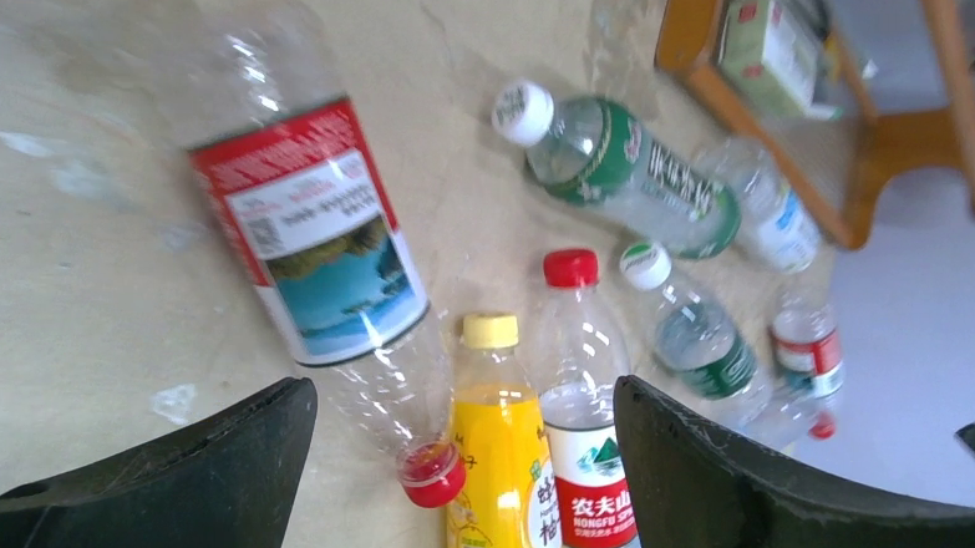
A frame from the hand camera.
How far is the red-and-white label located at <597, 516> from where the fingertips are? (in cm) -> 23.2 centimeters
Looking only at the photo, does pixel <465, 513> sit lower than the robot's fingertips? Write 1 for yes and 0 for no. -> 1
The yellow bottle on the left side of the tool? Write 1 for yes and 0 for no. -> 0
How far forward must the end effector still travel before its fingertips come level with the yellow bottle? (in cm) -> 2.1 centimeters
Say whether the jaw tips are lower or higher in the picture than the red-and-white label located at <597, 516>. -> higher
